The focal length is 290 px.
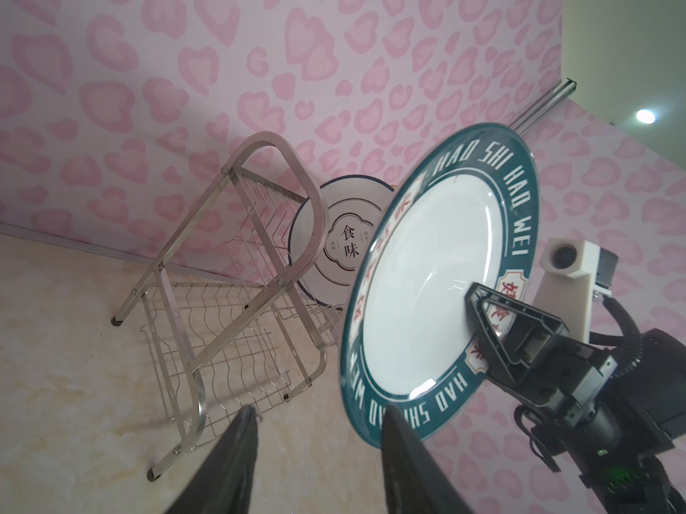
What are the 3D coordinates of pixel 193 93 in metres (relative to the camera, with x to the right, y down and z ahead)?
(-0.236, -0.240, 0.430)

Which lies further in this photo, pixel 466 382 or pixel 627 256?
pixel 627 256

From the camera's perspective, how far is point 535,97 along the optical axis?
0.843m

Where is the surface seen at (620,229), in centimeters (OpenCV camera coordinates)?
(63.5, -5.9, 72.6)

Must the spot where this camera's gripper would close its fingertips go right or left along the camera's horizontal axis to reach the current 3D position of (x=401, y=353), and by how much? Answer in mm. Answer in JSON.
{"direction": "right", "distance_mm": 48}

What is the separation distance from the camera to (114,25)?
334 mm

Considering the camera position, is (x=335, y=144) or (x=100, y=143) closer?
(x=100, y=143)

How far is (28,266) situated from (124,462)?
1.012ft

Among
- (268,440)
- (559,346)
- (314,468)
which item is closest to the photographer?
(559,346)

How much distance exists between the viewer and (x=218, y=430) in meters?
0.482

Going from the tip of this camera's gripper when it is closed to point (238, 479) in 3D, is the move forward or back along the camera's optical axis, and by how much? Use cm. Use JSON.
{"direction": "back", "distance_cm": 2.3}

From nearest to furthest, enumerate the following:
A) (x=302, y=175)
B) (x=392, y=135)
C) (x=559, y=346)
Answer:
(x=559, y=346) < (x=302, y=175) < (x=392, y=135)

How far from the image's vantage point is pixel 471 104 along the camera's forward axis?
2.474 ft

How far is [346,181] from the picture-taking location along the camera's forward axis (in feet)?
1.525

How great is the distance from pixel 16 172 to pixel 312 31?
0.491 m

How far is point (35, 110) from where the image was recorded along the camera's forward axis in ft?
1.139

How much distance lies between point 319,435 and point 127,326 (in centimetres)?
46.6

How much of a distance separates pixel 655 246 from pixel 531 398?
0.720 metres

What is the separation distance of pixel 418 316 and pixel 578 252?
16.0 cm

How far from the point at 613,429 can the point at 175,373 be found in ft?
1.857

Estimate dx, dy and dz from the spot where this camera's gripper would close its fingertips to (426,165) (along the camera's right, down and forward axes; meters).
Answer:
(0.047, -0.091, 0.043)

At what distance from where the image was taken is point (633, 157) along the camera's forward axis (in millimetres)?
739

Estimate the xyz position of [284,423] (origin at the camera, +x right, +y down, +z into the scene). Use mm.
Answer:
(-129, 333, 605)

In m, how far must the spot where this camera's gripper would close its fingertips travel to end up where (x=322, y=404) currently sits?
0.716

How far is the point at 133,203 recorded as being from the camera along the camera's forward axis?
0.502 m

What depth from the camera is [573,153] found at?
2.630ft

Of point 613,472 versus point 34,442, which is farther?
point 34,442
